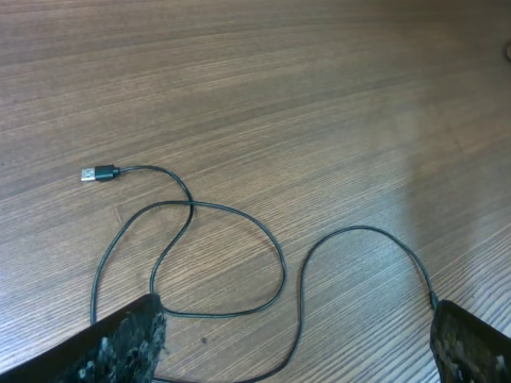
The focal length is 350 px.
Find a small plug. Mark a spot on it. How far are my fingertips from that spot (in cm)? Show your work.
Where the fingertips would meet: at (299, 314), depth ≈ 9.5 cm
Small plug: at (100, 173), depth ≈ 33.4 cm
Ahead = object depth − fingertip depth = 33.4 − 9.5 = 23.9 cm
Right of the fingertips ≈ -19.6 cm
Down from the fingertips ≈ -5.1 cm
Straight-line distance = √(ahead² + right² + down²) = √(23.9² + (-19.6)² + (-5.1)²) = 31.3 cm
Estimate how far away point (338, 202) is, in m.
0.42
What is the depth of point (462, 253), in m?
0.46
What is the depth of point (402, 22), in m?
0.61
